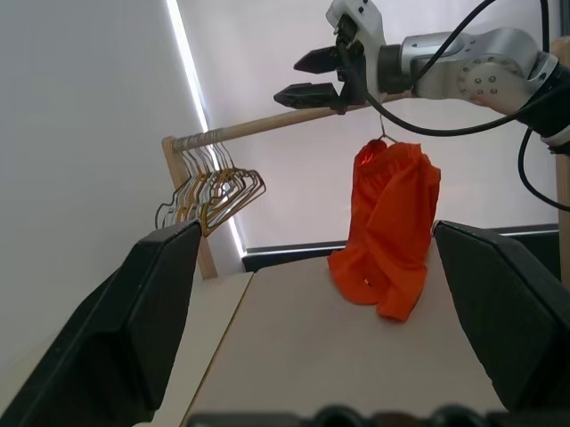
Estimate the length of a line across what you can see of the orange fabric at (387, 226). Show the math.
Real span ≈ 29.9 cm
Edges: (367, 304), (409, 144)
Span in pixels = √((409 - 367)² + (304 - 144)²) = 165 px
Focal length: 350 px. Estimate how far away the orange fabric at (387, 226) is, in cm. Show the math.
Depth = focal length · real span / span in pixels = 350 · 29.9 / 165 = 63.4 cm
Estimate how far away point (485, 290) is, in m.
0.079
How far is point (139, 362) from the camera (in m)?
0.064
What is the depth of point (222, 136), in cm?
79.3
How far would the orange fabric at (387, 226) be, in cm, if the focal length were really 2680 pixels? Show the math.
Depth = focal length · real span / span in pixels = 2680 · 29.9 / 165 = 485.6 cm
